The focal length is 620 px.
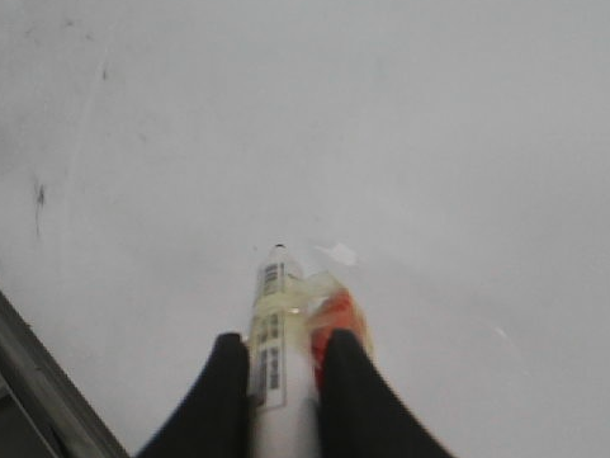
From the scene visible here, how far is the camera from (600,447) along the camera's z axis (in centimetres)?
17.9

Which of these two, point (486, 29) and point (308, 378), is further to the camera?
point (486, 29)

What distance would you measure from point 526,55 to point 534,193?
0.048 metres

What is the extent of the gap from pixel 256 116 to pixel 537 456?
0.541 ft

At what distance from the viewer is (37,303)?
12.36 inches

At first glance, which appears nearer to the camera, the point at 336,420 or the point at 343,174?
the point at 336,420

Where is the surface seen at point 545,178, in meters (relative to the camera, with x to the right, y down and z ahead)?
(0.077, -0.016, 0.200)

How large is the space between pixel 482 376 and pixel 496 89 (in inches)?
3.76

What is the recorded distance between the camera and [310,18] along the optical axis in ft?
0.855

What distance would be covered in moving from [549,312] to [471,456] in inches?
1.99

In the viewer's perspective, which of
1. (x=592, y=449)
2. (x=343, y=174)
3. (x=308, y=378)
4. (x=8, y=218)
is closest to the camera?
(x=308, y=378)

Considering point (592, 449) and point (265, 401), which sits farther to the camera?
point (592, 449)

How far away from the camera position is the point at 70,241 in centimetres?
31.0

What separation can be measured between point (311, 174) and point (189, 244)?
0.214ft

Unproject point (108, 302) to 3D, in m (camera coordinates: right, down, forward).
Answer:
(-0.091, 0.034, 0.289)

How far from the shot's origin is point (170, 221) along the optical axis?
279mm

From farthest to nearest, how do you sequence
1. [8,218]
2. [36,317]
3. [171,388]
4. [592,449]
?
[8,218] → [36,317] → [171,388] → [592,449]

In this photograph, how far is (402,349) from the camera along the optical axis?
0.214 metres

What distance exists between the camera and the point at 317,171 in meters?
0.244

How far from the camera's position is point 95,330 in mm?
290

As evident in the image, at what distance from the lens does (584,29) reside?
0.202 m

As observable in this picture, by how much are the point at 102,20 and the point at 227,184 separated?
0.137 meters

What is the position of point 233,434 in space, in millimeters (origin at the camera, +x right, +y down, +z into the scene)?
(-9, 27, 81)
